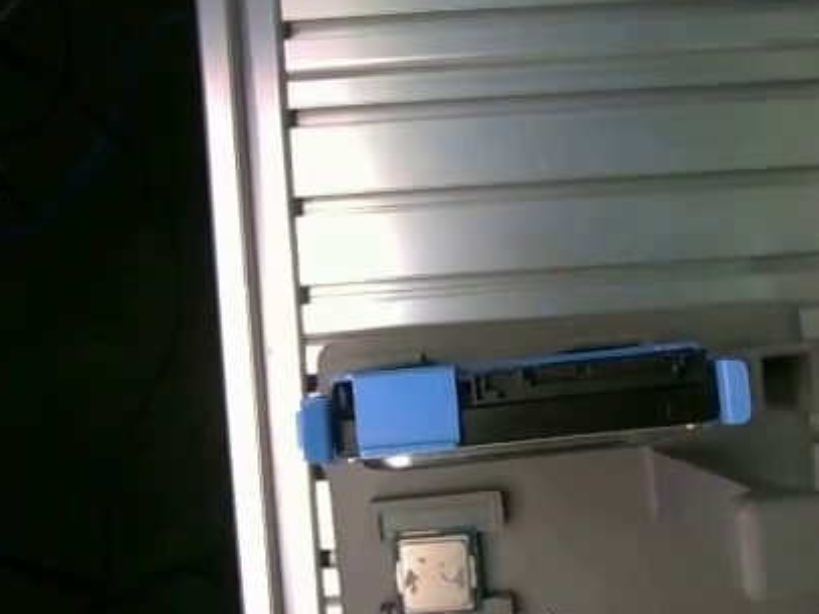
Is the processor chip small enough across to fit a 0.01 m opening? (Y/N)
=> N
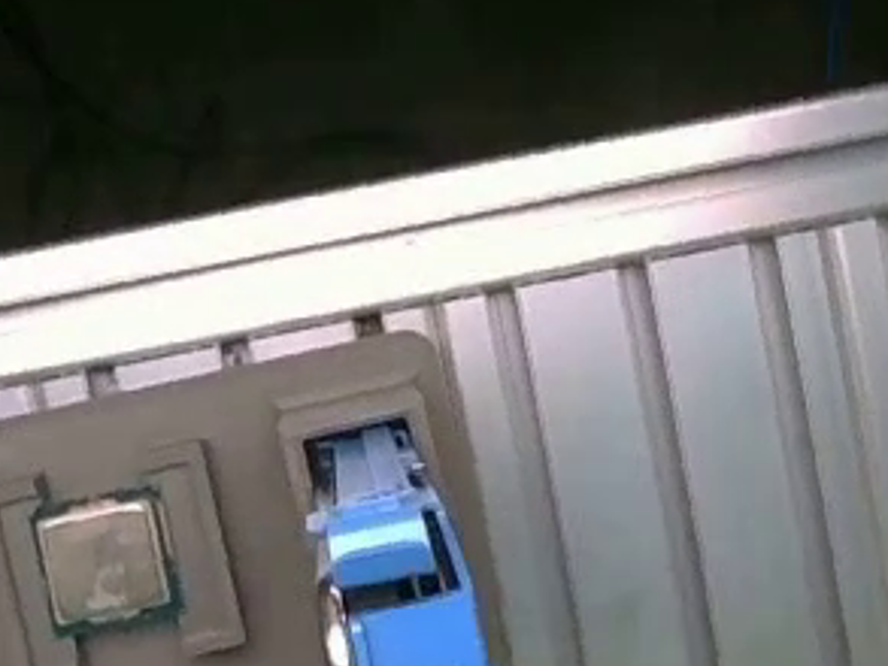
Is the square silver processor chip small enough across to fit a 0.017 m opening? (Y/N)
=> N
